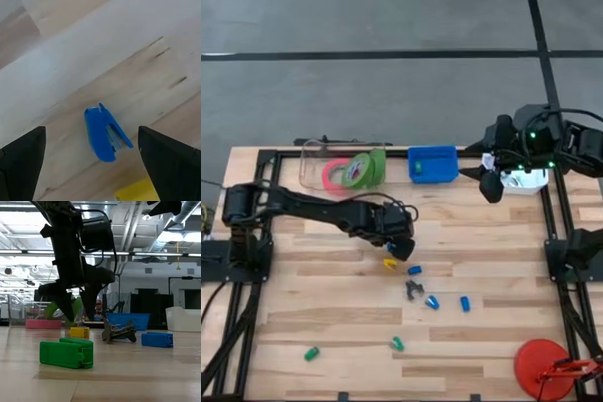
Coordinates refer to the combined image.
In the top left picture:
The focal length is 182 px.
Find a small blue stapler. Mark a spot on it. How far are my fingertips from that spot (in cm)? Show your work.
Where the fingertips would meet: at (93, 133), depth: about 11.0 cm
Small blue stapler: at (105, 134), depth: about 12.4 cm
Forward = object depth - fingertip depth = 12.4 - 11.0 = 1.4 cm
Right of the fingertips: about 1.0 cm
Down from the fingertips: about 0.3 cm
Straight-line distance = sqrt(forward^2 + right^2 + down^2) = sqrt(1.4^2 + 1.0^2 + 0.3^2) = 1.7 cm
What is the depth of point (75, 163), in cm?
13.8
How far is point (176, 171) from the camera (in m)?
0.072
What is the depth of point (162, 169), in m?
0.082
